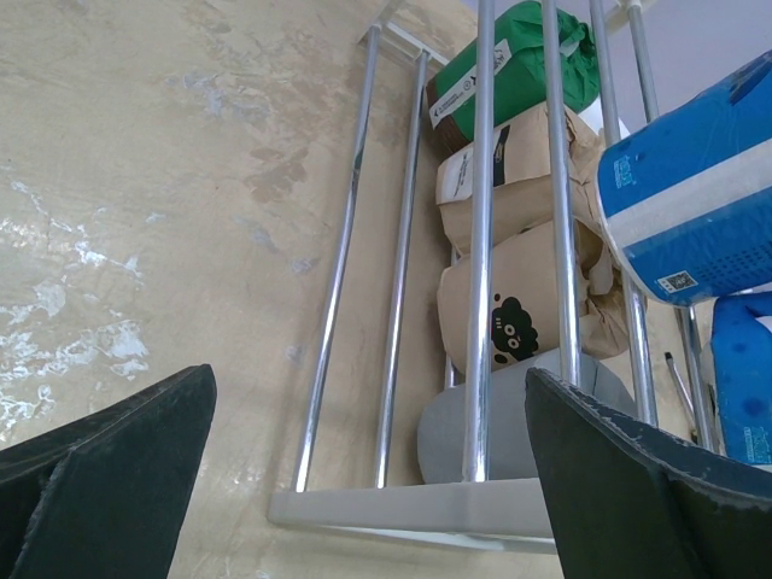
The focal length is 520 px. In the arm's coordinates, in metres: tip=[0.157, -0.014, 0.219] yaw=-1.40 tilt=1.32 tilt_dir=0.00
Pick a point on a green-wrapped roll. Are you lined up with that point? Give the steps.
Green-wrapped roll: pixel (520, 79)
Going straight down, the gripper lands at: (185, 455)
Offset right in the picture ≈ 0.180 m
Offset up in the picture ≈ 0.289 m
Picture right, in the arm's axes = (cos(yaw), sin(yaw)) = (cos(-1.40), sin(-1.40)) = (0.170, -0.985)
Picture up, in the arm's axes = (-sin(yaw), cos(yaw)) = (0.985, 0.170)
Move = offset right * picture right + offset up * picture up = 0.180 * (0.170, -0.985) + 0.289 * (0.985, 0.170) = (0.315, -0.128) m
Target = tip + move = (0.157, -0.014) + (0.315, -0.128) = (0.472, -0.142) m
Length of the move = sqrt(0.315^2 + (-0.128)^2) = 0.340 m
Lined up (within 0.02 m)? 0.340 >= 0.02, so no
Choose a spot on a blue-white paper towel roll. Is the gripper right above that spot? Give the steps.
Blue-white paper towel roll: pixel (747, 187)
Going straight down, the gripper lands at: (185, 455)
Offset right in the picture ≈ 0.168 m
Offset up in the picture ≈ 0.102 m
Picture right, in the arm's axes = (cos(yaw), sin(yaw)) = (cos(-1.40), sin(-1.40)) = (0.170, -0.985)
Picture up, in the arm's axes = (-sin(yaw), cos(yaw)) = (0.985, 0.170)
Move = offset right * picture right + offset up * picture up = 0.168 * (0.170, -0.985) + 0.102 * (0.985, 0.170) = (0.129, -0.148) m
Target = tip + move = (0.157, -0.014) + (0.129, -0.148) = (0.286, -0.162) m
Length of the move = sqrt(0.129^2 + (-0.148)^2) = 0.196 m
Lined up (within 0.02 m)? 0.196 >= 0.02, so no
